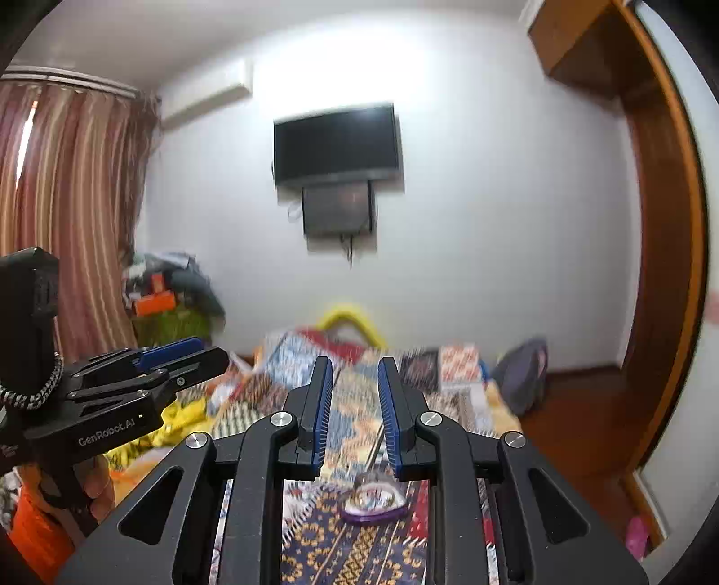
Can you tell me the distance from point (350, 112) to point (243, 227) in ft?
3.208

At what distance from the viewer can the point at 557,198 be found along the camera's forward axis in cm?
122.8

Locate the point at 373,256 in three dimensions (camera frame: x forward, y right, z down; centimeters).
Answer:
(155.4, 13.3, -23.1)

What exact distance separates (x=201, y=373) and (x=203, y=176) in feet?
6.595

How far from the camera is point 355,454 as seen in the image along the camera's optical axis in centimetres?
45.0

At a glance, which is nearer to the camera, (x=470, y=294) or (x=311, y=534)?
(x=311, y=534)

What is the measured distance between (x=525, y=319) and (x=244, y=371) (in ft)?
5.125

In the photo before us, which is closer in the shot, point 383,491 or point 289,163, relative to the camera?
point 383,491

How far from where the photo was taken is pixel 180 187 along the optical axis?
1.709 metres

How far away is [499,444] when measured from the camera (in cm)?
6.3

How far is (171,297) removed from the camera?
1.461 m

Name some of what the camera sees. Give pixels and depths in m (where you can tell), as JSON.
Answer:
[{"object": "wall-mounted TV", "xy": [337, 144], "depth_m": 1.377}, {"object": "striped curtain", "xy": [68, 202]}, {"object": "dish", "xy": [373, 501], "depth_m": 0.324}]

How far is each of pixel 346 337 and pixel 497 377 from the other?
3.050 feet

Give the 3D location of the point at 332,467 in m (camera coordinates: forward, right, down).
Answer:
(0.422, -0.031, 0.297)

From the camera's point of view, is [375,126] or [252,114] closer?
[375,126]

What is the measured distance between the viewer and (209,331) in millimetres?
1869

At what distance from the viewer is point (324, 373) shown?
10.5cm

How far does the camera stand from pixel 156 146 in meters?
1.665
